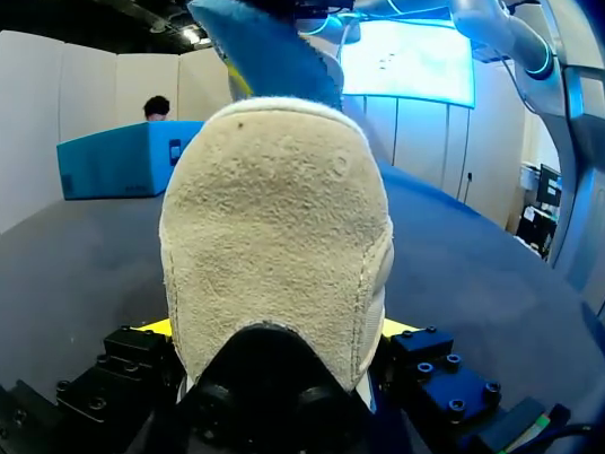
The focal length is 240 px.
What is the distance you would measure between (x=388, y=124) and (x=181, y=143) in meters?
1.966

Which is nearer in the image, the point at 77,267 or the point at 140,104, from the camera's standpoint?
the point at 77,267

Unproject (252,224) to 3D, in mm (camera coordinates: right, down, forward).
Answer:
(-14, -1, 65)

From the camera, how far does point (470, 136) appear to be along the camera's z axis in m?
1.824

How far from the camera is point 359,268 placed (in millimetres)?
69

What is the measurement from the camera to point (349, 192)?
6.8 centimetres

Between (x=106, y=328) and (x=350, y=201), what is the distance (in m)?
0.169

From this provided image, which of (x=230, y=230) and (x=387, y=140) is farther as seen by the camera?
(x=387, y=140)

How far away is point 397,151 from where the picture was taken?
2.033 m

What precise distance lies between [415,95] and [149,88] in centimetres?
259.1

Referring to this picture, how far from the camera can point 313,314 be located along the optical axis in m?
0.065

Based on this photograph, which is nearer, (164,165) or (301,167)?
(301,167)

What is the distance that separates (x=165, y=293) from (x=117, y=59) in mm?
2821

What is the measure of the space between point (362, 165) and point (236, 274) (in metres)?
0.049

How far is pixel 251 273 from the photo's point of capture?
0.211 ft

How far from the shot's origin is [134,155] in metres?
0.338

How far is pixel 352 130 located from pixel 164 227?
68 millimetres

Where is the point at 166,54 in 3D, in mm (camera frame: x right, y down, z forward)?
(-1518, -2019, 1891)

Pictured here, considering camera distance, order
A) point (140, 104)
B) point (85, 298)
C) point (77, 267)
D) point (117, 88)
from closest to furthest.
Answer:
point (85, 298) → point (77, 267) → point (117, 88) → point (140, 104)

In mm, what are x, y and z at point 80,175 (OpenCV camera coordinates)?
(-470, -112, 336)

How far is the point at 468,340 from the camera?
4.90 inches

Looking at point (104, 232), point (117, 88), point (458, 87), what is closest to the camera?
point (104, 232)

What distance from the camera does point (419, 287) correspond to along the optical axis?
0.185 metres
